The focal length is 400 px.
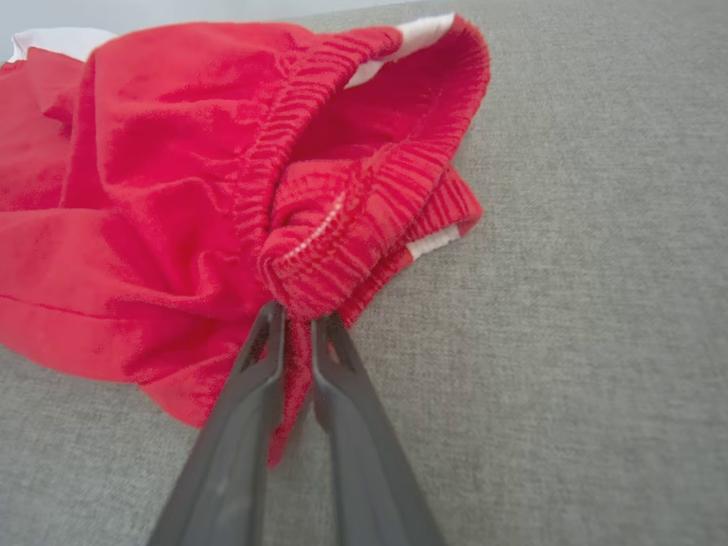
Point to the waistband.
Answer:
[352,222]

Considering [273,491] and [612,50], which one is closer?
[273,491]

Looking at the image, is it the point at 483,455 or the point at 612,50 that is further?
the point at 612,50

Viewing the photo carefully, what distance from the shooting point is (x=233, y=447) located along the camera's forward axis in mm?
60

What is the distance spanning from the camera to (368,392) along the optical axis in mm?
71

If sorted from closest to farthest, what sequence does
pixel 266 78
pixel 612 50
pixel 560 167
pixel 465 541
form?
pixel 465 541 < pixel 266 78 < pixel 560 167 < pixel 612 50

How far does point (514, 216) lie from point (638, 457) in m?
0.066

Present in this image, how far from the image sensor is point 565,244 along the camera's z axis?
11.7 cm

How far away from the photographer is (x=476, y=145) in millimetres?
142

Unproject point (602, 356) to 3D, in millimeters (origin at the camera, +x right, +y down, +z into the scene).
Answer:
(55, 19, 100)

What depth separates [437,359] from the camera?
101 millimetres

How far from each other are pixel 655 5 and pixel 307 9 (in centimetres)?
29.6

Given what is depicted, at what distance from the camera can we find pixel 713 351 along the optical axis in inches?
3.92

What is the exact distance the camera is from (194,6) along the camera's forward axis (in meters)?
0.382

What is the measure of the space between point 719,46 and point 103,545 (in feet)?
0.890

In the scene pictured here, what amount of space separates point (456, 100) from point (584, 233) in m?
0.052

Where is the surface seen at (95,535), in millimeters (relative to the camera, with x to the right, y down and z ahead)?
(-61, 61, 83)

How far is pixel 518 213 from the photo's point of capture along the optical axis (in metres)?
0.124
